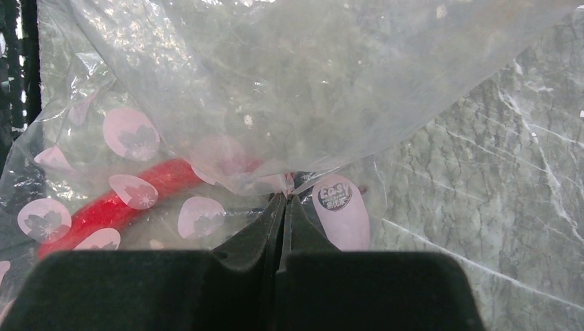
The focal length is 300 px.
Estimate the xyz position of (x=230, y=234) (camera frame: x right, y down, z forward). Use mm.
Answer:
(-46, 48, 204)

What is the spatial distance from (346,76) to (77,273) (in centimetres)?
18.6

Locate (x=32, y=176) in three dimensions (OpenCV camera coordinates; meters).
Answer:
(-0.172, 0.008, 0.192)

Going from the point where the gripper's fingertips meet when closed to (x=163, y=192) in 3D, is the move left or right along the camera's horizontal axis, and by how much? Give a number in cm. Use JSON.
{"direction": "left", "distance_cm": 8.3}

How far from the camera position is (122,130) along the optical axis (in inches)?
7.72

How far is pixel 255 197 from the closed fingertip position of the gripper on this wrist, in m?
0.060

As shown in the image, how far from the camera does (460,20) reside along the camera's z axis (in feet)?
0.633

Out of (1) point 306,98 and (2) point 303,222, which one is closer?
(2) point 303,222

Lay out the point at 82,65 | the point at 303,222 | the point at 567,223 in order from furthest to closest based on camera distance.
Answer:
the point at 567,223 > the point at 82,65 > the point at 303,222

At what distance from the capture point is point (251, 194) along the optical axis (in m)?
0.203

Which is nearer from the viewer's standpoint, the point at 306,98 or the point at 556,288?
the point at 306,98

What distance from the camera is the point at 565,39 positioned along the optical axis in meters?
0.196

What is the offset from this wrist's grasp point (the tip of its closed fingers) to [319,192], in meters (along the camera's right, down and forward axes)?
(0.018, -0.003, 0.012)

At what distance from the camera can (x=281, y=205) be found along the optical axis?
0.415 feet

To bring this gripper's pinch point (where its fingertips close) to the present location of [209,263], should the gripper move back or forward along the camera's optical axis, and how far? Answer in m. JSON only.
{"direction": "back", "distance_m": 0.115}

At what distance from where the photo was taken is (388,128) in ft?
0.656

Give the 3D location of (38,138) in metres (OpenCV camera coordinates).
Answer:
(-0.168, -0.017, 0.191)

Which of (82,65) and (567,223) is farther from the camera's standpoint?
(567,223)

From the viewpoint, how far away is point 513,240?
212 mm

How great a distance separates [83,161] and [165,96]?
0.228ft

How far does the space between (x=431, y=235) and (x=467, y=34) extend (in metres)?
0.137

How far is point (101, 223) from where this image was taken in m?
0.180

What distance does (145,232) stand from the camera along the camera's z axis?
0.204 meters

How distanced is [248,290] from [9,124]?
23.2 cm

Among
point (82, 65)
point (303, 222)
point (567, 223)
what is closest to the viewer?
point (303, 222)

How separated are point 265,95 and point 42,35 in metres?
0.145

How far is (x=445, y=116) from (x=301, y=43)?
0.108m
